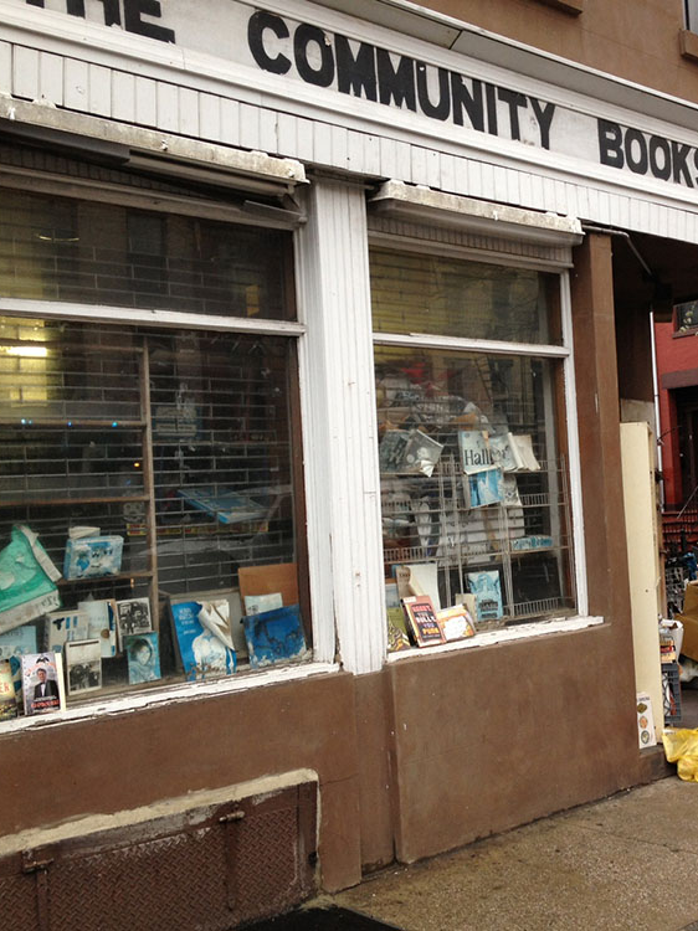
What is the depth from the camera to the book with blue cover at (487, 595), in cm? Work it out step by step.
Edges: (483, 570), (489, 620)
Physical span across the view ≈ 28.9 cm
Apparent span = √((489 - 483)² + (620 - 570)²) = 50 px
Focal length ≈ 1100 px
Depth = focal length × physical span / apparent span = 1100 × 28.9 / 50 = 635.8 cm
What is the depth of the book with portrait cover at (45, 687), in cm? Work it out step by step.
Edges: (42, 652), (42, 714)
Physical span across the view ≈ 24.0 cm
Apparent span = 714 - 652 = 62 px
Depth = focal length × physical span / apparent span = 1100 × 24.0 / 62 = 425.8 cm
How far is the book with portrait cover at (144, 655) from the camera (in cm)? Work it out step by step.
Edges: (142, 633), (142, 683)
Physical span across the view ≈ 21.7 cm
Apparent span = 683 - 633 = 50 px
Depth = focal length × physical span / apparent span = 1100 × 21.7 / 50 = 477.4 cm
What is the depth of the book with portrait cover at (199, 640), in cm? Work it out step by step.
Edges: (198, 601), (210, 678)
Physical span across the view ≈ 34.8 cm
Apparent span = √((210 - 198)² + (678 - 601)²) = 78 px
Depth = focal length × physical span / apparent span = 1100 × 34.8 / 78 = 490.8 cm
